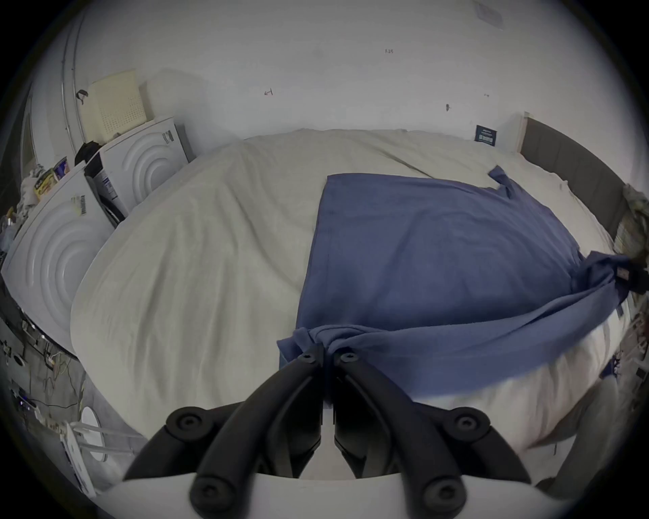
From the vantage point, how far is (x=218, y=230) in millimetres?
300

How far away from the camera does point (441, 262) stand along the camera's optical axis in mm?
216

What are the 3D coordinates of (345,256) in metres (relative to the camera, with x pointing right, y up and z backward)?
(0.024, 0.004, -0.231)

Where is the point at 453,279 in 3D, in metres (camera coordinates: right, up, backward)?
(0.155, -0.024, -0.199)

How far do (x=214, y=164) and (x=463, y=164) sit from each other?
871 mm

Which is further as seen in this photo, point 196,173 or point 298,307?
point 196,173

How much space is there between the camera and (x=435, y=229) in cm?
25.2

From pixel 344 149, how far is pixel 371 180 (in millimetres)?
250

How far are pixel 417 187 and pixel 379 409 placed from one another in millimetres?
384

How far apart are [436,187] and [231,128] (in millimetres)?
1156

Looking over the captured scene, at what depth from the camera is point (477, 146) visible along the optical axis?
0.653 meters

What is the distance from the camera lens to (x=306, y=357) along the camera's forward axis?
0.090 m

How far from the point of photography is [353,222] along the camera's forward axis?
0.899 feet

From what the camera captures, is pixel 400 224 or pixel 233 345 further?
pixel 400 224

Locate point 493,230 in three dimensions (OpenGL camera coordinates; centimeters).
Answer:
(28.5, 5.0, -24.3)

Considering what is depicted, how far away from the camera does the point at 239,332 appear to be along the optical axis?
182mm

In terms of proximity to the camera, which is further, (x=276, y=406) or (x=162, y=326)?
(x=162, y=326)

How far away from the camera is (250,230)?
288 mm

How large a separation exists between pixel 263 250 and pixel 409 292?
0.194 meters

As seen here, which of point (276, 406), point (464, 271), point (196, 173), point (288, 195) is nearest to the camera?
point (276, 406)

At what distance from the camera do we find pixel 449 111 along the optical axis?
710mm

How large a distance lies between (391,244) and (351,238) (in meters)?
0.053

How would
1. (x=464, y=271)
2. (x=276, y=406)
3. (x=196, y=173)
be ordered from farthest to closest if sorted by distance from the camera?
(x=196, y=173) → (x=464, y=271) → (x=276, y=406)
